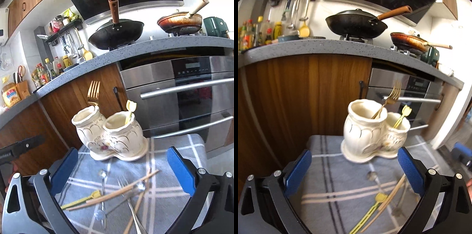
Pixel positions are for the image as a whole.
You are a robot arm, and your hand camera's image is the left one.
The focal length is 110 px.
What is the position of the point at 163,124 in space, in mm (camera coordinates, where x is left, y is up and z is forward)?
(-217, -36, 486)

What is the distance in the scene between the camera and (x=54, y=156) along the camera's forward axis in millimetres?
550

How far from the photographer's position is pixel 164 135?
47.7cm

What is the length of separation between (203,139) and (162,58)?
498 millimetres

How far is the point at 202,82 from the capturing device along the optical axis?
31.5cm

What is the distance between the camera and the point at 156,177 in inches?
8.65

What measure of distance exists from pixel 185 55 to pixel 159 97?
228mm

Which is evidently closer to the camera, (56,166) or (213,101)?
(56,166)

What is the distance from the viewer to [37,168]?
407 millimetres

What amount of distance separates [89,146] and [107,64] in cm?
28.5

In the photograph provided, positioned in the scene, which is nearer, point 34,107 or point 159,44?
point 159,44

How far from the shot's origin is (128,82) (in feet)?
1.35

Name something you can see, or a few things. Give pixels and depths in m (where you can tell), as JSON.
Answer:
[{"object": "cream twin-pot holder", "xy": [113, 133], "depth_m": 0.242}, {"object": "wooden cabinet door", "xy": [86, 90]}, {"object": "checked cloth", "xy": [169, 183], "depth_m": 0.191}]

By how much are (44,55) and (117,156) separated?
116.2cm

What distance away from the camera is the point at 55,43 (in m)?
0.81

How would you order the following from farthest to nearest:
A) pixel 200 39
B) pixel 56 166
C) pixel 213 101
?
pixel 213 101, pixel 200 39, pixel 56 166

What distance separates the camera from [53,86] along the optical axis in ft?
1.43

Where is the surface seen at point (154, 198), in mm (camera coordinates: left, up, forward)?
(-78, -172, 175)
